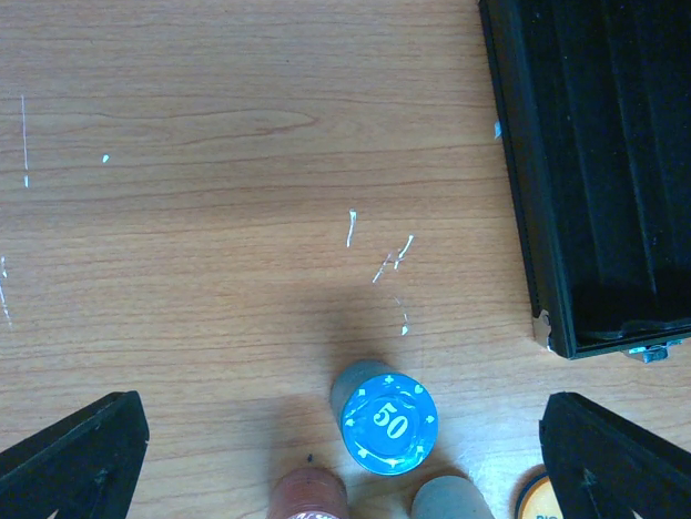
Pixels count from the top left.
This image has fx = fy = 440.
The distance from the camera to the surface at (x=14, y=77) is 215 millimeters.
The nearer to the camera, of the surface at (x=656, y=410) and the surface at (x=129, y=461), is the surface at (x=129, y=461).
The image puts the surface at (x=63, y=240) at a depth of 214 millimeters.
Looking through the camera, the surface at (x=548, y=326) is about 212 millimeters away.
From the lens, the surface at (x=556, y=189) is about 227 millimeters away.
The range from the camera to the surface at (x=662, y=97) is 230 millimeters.
